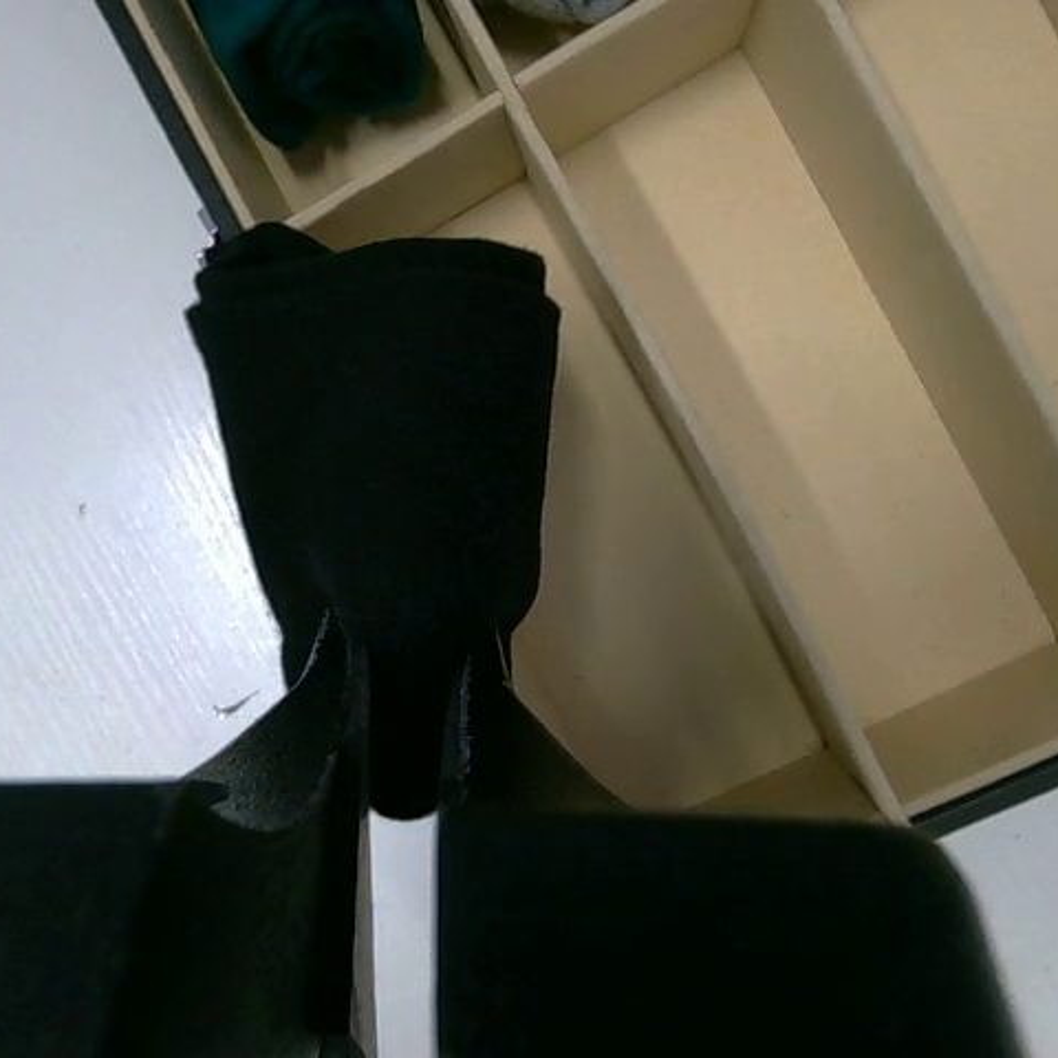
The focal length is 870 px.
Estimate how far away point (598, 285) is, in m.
0.189
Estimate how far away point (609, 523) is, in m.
0.216
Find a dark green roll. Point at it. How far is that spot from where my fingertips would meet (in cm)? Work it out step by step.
Where the fingertips would meet: at (429, 637), depth ≈ 14.9 cm
Dark green roll: at (303, 65), depth ≈ 18.2 cm
Forward = object depth - fingertip depth = 18.2 - 14.9 = 3.3 cm
Right of the fingertips ≈ -2.8 cm
Down from the fingertips ≈ -11.8 cm
Straight-line distance = sqrt(forward^2 + right^2 + down^2) = sqrt(3.3^2 + (-2.8)^2 + (-11.8)^2) = 12.6 cm
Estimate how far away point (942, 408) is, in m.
0.199
